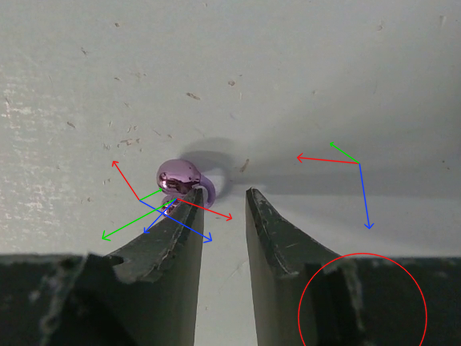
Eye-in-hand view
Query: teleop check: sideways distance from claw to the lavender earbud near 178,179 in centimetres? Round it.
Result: Left by 2 centimetres.
